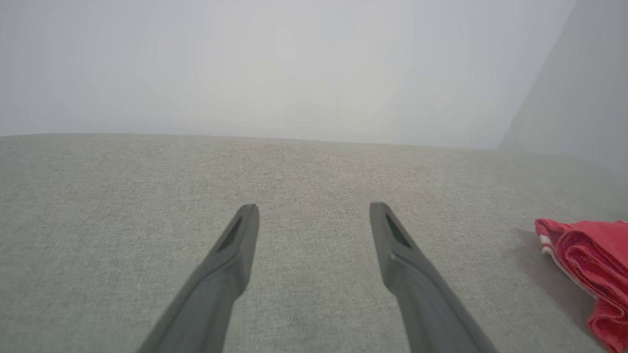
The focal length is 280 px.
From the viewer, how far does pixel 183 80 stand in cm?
48.3

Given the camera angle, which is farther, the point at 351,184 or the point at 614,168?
the point at 614,168

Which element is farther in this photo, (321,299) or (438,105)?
(438,105)

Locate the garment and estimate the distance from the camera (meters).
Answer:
[623, 258], 0.182 meters

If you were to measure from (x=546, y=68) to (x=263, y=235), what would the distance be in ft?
2.770

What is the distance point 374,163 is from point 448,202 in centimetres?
9.5

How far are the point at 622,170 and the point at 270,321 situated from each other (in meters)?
0.723

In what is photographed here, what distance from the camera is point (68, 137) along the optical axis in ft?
1.081

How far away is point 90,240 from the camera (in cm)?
20.3

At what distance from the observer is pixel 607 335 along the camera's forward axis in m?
0.181

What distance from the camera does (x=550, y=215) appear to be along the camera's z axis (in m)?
0.294

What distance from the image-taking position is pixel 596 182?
390mm

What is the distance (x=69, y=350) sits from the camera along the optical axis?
145mm

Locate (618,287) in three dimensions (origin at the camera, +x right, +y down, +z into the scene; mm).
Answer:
(206, 76, 177)

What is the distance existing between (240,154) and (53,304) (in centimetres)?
20.6

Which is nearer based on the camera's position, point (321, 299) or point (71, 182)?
point (321, 299)

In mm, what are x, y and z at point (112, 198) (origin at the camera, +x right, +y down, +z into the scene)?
(-175, 19, 242)

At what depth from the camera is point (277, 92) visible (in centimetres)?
52.7
